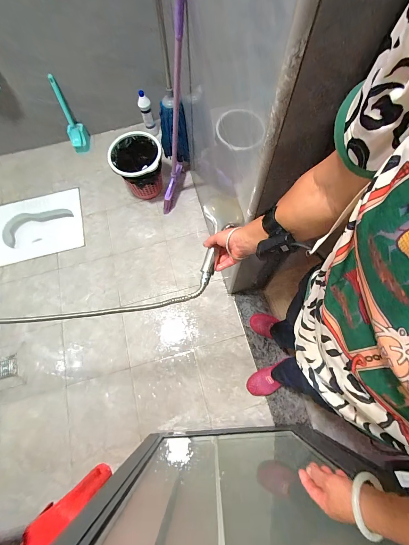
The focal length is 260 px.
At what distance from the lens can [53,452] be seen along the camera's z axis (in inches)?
38.89

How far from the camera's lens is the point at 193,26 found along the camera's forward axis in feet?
2.673

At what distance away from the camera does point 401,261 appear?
0.179m

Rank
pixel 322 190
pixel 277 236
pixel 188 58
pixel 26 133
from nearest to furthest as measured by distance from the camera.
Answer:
1. pixel 322 190
2. pixel 277 236
3. pixel 188 58
4. pixel 26 133

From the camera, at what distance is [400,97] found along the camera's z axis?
0.182 meters

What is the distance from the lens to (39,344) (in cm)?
128.0

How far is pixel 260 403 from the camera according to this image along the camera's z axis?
1.148 meters

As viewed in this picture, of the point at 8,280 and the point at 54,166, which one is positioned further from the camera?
the point at 54,166

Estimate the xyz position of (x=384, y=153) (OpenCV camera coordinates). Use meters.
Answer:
(0.157, -0.104, 0.223)

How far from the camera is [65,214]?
1.565 m

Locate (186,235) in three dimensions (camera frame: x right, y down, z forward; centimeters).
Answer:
(-10.0, -20.7, 142.9)

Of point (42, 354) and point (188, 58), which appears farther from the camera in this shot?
point (42, 354)

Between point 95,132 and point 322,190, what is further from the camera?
point 95,132

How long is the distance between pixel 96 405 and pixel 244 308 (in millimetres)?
798

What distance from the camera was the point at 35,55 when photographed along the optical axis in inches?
46.07

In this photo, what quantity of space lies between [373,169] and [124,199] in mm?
1475

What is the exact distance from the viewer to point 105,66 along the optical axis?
1243mm

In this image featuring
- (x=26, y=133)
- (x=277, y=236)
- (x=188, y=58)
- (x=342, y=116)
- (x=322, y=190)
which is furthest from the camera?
(x=26, y=133)

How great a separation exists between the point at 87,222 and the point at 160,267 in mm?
559

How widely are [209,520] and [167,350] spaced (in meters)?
0.621

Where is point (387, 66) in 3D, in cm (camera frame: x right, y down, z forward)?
(13.0, -14.6, 18.1)

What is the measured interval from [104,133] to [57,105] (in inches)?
11.09

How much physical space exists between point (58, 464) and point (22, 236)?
1204 mm
